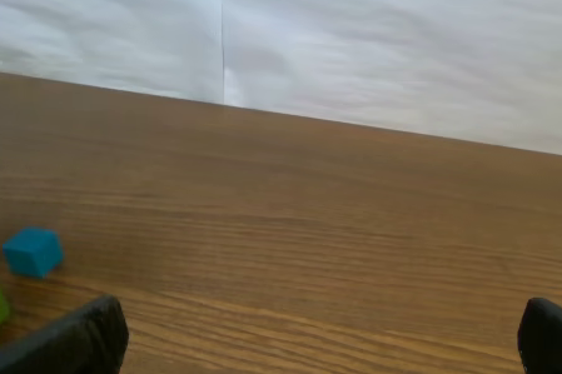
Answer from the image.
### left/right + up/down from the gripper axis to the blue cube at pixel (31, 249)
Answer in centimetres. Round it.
Left 23 centimetres / down 11 centimetres.

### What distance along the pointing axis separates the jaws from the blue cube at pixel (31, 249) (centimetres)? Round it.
About 18 centimetres.

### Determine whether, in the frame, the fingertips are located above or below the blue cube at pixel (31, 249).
Below.

